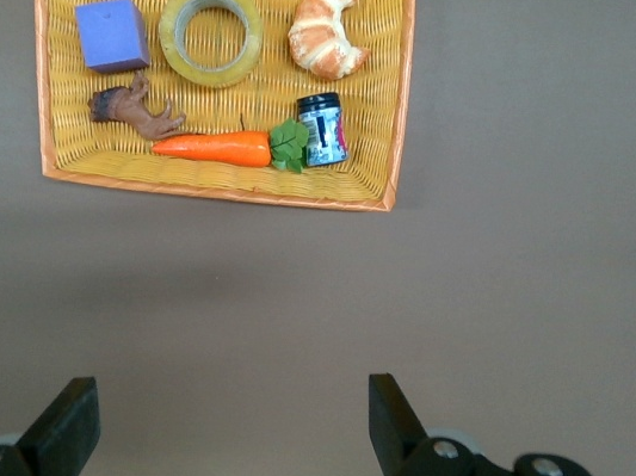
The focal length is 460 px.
(1) After rotating the photo 90 degrees clockwise, is the purple cube at <112, 28> lower or higher than the croissant?
Solution: higher
(2) Using screen coordinates where y increases downward, is the dy needed to move a cursor from the carrot to the croissant positive or negative?
Solution: negative
(3) Camera's view: is rightward or leftward the way to push the carrot so it ends up touching the purple cube at <112, 28>?
Solution: leftward
(4) A stop to keep the croissant from being dragged toward the gripper should go on which side of the croissant, right or left, in the camera's view?
Solution: left
